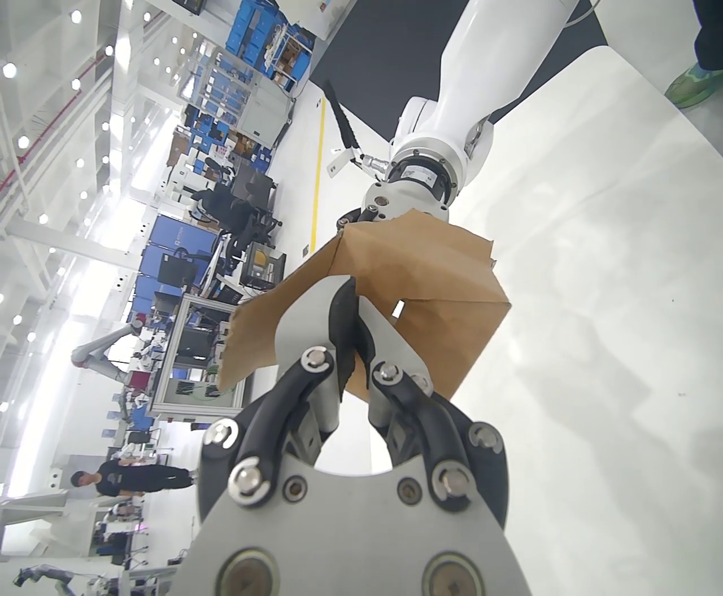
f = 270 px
Please estimate how far the carton @ (435,282) lies from pixel (606,342).
Answer: 30 centimeters
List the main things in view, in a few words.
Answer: Gripper, brown paper bag, white robot arm, white table, desks, people
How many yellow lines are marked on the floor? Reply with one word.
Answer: One
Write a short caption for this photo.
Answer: Robot gripper at a brown paper bag in a busy lab
